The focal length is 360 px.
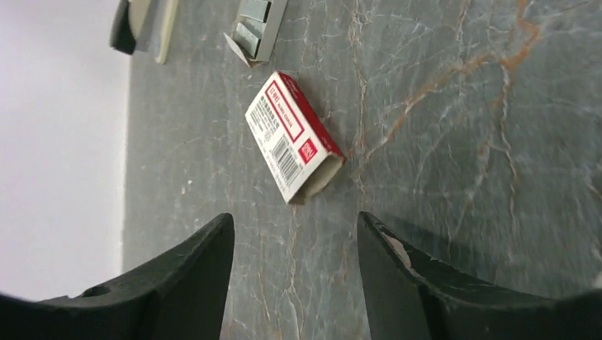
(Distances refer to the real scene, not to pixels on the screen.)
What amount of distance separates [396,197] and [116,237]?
0.748 meters

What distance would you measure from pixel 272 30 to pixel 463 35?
12.9 cm

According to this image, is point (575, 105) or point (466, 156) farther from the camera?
point (466, 156)

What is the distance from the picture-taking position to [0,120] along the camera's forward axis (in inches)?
23.20

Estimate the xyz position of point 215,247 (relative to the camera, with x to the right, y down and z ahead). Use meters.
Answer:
(-0.027, 0.025, 0.112)

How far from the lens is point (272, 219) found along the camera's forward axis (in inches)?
9.27

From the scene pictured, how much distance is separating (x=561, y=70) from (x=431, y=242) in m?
0.071

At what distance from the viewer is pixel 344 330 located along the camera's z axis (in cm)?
17.9

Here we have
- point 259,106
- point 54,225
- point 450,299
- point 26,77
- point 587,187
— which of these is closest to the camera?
point 450,299

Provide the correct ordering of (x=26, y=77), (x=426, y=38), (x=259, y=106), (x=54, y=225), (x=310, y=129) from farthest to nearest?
(x=54, y=225) > (x=26, y=77) > (x=259, y=106) > (x=310, y=129) > (x=426, y=38)

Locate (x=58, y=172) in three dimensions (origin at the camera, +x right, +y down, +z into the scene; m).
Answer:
(-0.451, 0.004, 0.656)

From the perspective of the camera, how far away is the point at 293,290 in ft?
0.709

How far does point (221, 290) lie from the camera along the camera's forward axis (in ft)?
0.398

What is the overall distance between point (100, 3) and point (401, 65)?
2.124 ft

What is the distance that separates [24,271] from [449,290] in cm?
84.5

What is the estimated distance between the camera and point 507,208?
115 millimetres

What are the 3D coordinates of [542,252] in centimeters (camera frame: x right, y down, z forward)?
(7.3, 2.5, 10.6)

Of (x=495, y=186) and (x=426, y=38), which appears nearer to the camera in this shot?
(x=495, y=186)

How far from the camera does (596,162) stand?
0.096 m

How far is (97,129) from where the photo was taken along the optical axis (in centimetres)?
66.7

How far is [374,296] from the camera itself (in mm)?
114

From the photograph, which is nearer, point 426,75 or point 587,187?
point 587,187

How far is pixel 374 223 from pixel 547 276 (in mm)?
54
